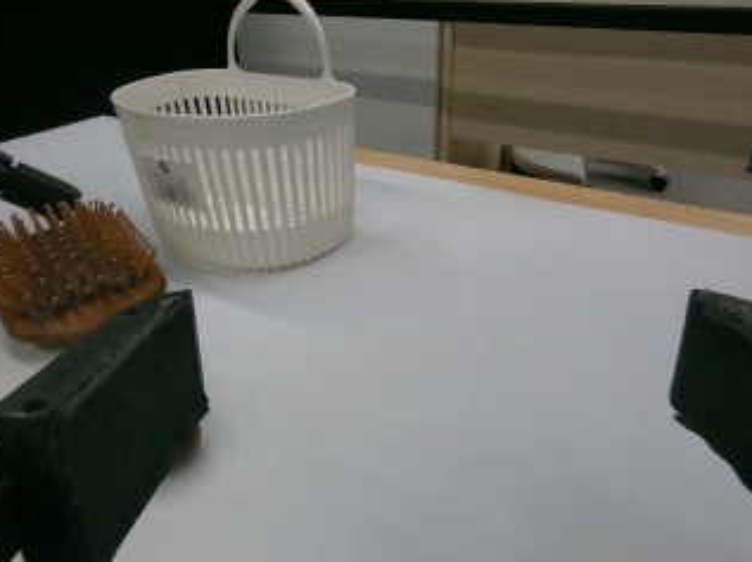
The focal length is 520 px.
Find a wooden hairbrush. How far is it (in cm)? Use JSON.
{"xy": [72, 271], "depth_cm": 28.0}
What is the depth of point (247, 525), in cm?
18.3
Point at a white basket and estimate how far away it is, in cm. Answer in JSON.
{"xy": [238, 136], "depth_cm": 28.1}
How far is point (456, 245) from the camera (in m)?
0.364
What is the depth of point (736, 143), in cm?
122.9
